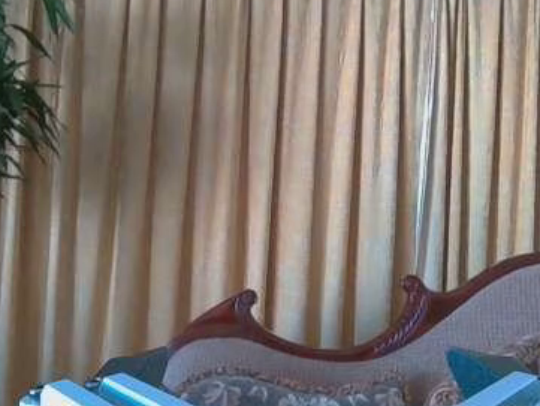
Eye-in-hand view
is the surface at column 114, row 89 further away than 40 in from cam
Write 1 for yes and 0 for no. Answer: 1
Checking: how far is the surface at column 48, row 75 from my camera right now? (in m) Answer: I'd estimate 2.560 m.
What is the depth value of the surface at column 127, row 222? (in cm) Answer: About 255.5 cm from the camera.
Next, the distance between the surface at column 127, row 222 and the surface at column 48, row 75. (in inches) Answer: That's roughly 28.2 in.
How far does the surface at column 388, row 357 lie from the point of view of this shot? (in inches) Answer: That's 77.0 in.
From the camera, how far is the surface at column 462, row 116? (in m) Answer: I'd estimate 2.595 m.
